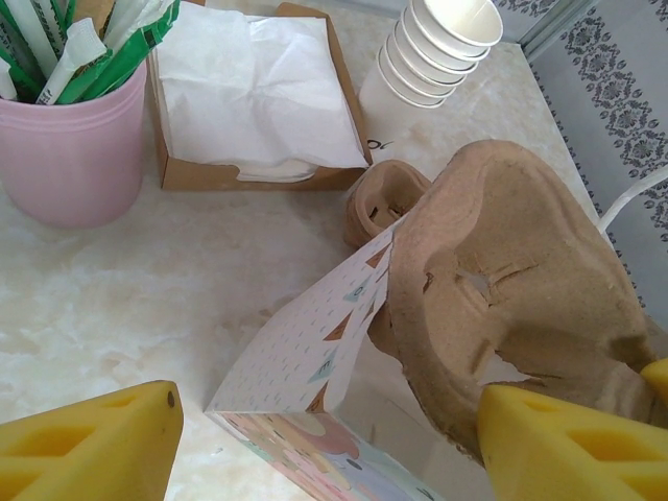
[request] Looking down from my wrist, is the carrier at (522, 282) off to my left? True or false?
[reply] False.
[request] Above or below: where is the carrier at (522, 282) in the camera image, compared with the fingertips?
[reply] Above.
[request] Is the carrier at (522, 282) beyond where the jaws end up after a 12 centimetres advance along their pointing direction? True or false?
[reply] False.
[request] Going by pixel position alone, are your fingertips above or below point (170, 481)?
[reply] Above.
